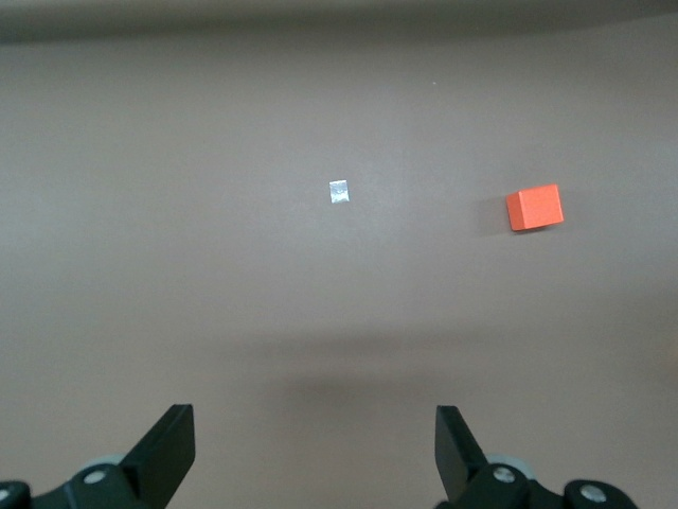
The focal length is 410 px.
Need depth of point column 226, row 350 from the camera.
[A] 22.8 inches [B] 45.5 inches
A
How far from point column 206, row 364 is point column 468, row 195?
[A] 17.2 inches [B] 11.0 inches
A
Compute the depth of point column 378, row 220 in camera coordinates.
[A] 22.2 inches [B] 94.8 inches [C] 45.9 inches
A
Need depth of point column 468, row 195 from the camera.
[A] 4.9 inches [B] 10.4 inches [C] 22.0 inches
C
